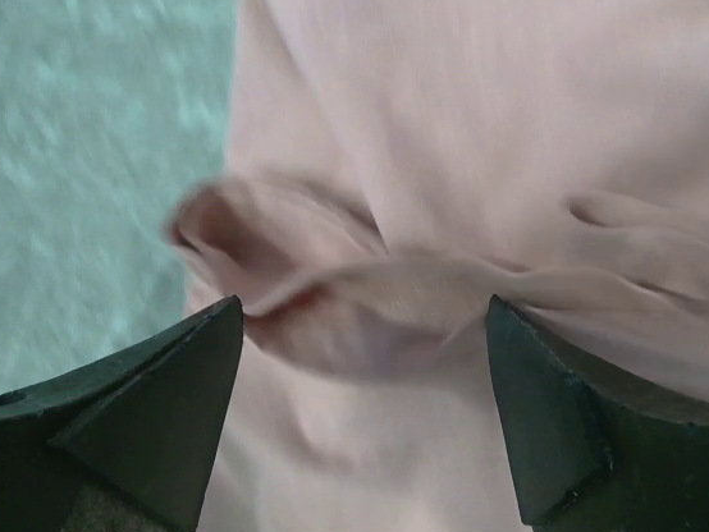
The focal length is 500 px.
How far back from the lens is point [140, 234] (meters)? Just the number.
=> 0.285
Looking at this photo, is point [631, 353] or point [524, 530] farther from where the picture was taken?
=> point [524, 530]
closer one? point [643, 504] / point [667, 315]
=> point [643, 504]
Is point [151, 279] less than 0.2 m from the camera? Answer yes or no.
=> no
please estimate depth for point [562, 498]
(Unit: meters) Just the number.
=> 0.086
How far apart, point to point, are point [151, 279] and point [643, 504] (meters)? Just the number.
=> 0.267
